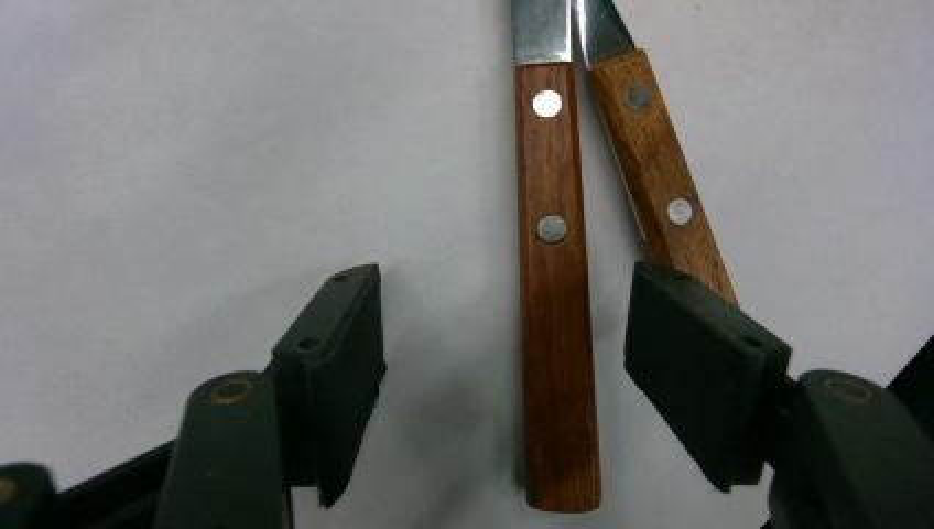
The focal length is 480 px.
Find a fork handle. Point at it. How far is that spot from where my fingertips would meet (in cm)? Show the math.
Where the fingertips would meet: at (507, 296), depth ≈ 11.4 cm
Fork handle: at (661, 188), depth ≈ 10.9 cm
Forward = object depth - fingertip depth = 10.9 - 11.4 = -0.5 cm
Right of the fingertips ≈ 3.5 cm
Down from the fingertips ≈ -2.5 cm
Distance = √(forward² + right² + down²) = √((-0.5)² + 3.5² + (-2.5)²) = 4.3 cm
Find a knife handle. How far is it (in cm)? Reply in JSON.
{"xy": [558, 298], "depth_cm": 10.5}
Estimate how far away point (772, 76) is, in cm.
12.4
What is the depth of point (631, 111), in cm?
10.8
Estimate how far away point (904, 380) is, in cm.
12.5
